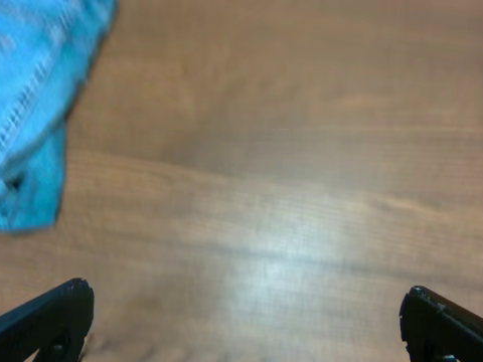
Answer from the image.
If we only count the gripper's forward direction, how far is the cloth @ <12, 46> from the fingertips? 265 mm
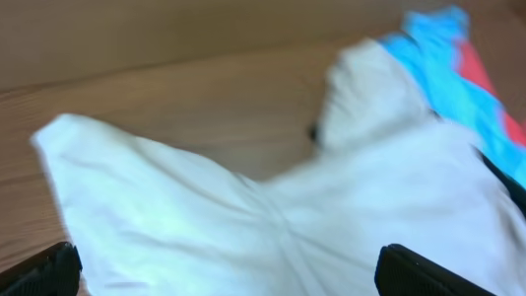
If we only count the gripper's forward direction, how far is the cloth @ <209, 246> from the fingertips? 259 mm
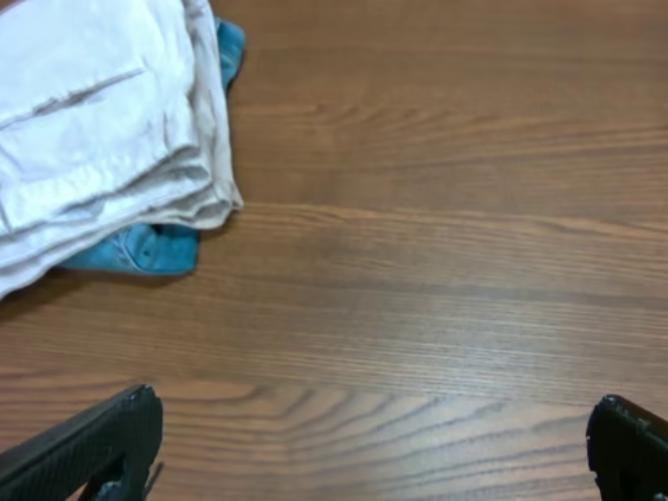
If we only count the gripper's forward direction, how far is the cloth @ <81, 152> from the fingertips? 277 mm
